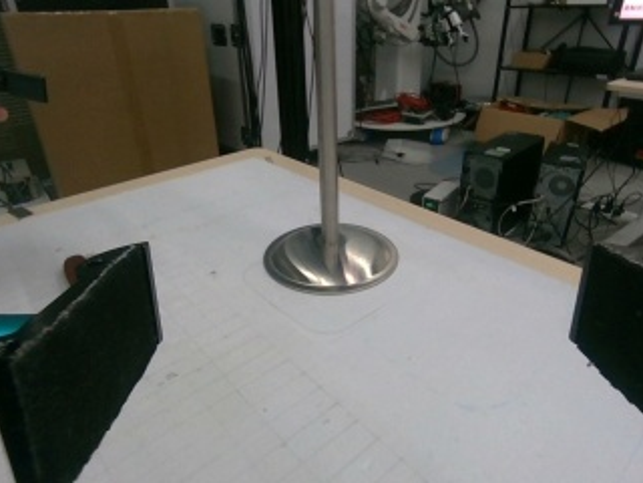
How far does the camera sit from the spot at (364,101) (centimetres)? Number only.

331.1

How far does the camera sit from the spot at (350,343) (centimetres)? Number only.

36.2

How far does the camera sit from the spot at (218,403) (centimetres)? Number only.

31.1

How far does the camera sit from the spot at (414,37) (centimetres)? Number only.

297.7

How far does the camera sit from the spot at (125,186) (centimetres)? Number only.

70.0

